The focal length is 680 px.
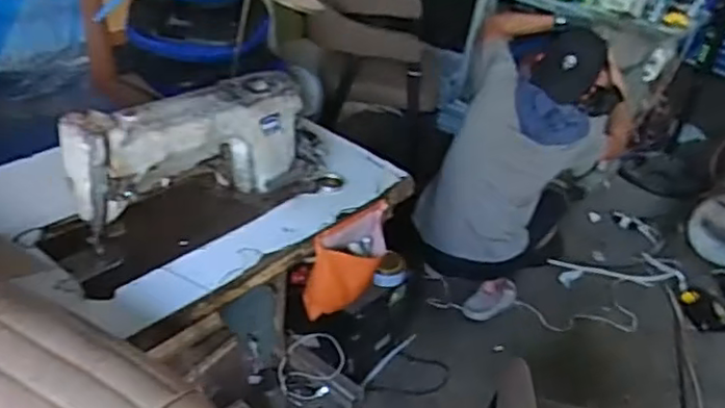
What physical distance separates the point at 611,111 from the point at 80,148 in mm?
1733

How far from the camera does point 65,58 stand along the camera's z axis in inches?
95.29

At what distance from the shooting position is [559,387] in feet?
6.721

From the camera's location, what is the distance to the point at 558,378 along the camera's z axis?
6.750 feet

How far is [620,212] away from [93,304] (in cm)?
213.7

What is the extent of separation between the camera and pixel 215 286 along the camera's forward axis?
1067 millimetres

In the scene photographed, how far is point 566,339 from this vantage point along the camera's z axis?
80.61 inches

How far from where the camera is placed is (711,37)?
2532 mm

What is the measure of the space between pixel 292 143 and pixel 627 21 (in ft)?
5.469

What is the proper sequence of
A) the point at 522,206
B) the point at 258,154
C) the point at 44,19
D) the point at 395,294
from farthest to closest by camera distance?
the point at 44,19
the point at 522,206
the point at 395,294
the point at 258,154

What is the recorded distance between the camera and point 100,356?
0.765 m

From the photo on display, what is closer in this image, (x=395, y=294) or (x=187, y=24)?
(x=395, y=294)

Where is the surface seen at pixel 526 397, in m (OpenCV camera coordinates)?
(0.265, 0.312, 1.079)

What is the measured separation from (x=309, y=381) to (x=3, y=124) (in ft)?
4.755

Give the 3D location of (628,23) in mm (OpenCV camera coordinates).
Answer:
(924, -621, 2440)

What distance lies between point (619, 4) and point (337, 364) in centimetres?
163.6

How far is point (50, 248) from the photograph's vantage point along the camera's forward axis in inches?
43.28

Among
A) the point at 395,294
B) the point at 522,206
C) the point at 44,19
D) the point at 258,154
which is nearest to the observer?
the point at 258,154

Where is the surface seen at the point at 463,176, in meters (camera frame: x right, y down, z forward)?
(0.288, -0.076, 1.961)

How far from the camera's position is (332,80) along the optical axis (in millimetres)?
2545

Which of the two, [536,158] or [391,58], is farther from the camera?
[391,58]

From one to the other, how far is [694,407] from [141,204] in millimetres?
1619

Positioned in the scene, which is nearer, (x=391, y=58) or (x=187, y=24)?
(x=187, y=24)
